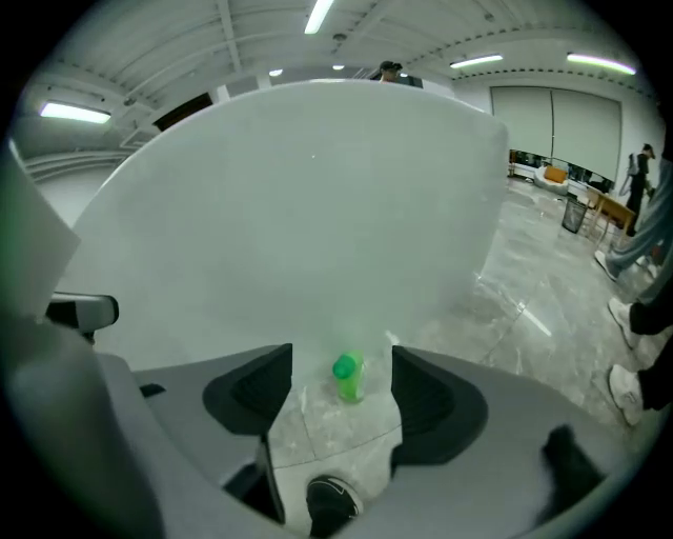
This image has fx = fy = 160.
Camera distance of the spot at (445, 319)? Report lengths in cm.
Its depth is about 48.7 centimetres.
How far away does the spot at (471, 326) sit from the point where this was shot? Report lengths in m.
0.437 metres.
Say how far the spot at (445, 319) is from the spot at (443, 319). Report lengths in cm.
Best guess: 0.8 centimetres.
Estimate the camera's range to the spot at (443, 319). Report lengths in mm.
Around 489 millimetres.
